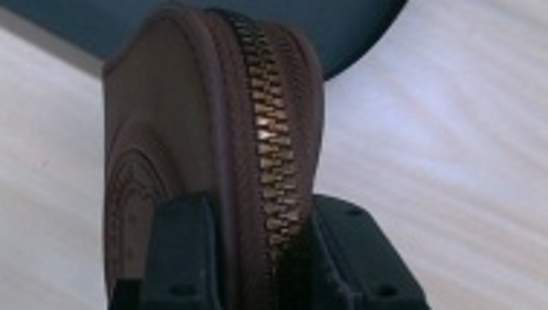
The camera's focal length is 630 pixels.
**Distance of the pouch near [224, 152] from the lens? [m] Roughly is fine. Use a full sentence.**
The pouch near [224, 152] sits 0.10m from the camera.

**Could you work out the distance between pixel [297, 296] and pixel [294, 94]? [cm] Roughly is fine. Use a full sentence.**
A straight line from pixel [297, 296] to pixel [294, 94] would be 3cm long.

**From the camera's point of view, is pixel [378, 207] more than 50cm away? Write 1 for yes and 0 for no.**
0

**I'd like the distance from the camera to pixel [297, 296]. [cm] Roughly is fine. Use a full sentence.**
The estimated depth of pixel [297, 296] from the camera is 10cm.

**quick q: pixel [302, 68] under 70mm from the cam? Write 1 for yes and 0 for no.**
0

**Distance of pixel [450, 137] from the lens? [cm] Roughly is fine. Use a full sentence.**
Pixel [450, 137] appears at a camera distance of 28cm.

